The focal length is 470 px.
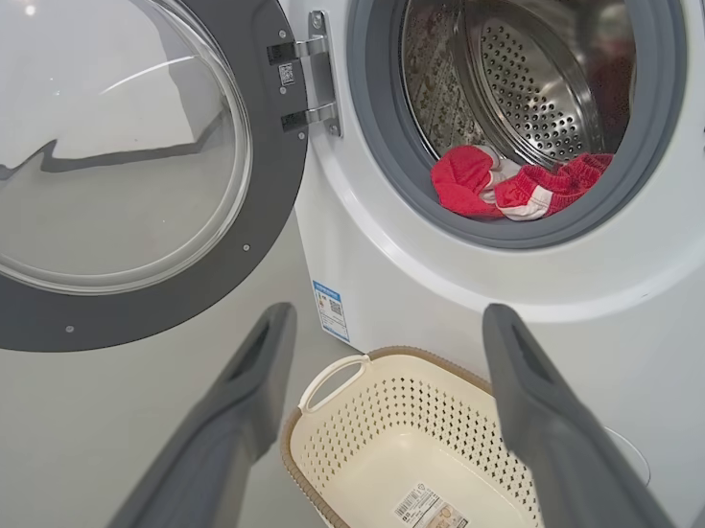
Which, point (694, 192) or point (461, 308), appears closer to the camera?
point (694, 192)

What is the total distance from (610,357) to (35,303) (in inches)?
20.57

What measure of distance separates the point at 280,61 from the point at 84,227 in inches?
9.79

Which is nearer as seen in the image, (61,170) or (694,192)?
(694,192)

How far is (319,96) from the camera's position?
0.527m

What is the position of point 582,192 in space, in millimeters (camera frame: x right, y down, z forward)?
(218, -68, 433)

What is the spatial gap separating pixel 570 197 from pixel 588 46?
0.318 metres

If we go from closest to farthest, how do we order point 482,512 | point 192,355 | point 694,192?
1. point 694,192
2. point 482,512
3. point 192,355

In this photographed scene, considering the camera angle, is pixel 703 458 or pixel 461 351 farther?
pixel 461 351

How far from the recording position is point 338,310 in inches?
28.98

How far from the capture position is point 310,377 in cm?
73.2

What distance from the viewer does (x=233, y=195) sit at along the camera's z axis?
506 mm

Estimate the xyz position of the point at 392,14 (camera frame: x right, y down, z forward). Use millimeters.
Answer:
(40, -256, 464)

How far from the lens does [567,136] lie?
66.8cm

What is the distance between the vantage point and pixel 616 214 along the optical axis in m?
0.375

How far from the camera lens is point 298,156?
0.537 m

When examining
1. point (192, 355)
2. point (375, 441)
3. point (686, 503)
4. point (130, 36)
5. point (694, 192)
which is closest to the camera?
point (694, 192)

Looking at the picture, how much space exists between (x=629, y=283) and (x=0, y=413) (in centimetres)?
87.9

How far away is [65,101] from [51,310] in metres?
0.191

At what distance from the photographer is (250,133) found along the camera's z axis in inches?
18.99

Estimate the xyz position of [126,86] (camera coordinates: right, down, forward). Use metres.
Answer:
(-0.195, -0.153, 0.399)

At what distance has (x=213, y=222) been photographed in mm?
506

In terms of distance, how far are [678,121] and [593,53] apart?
36.9 centimetres
